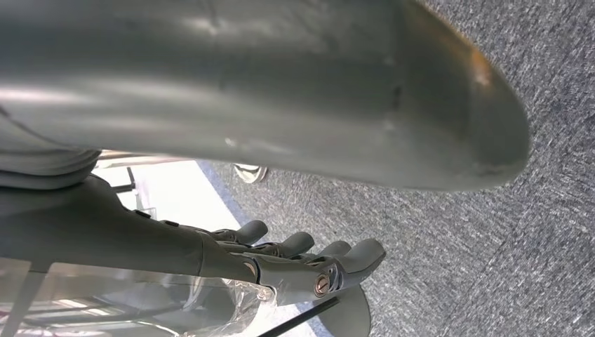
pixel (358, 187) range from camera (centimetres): 84.8
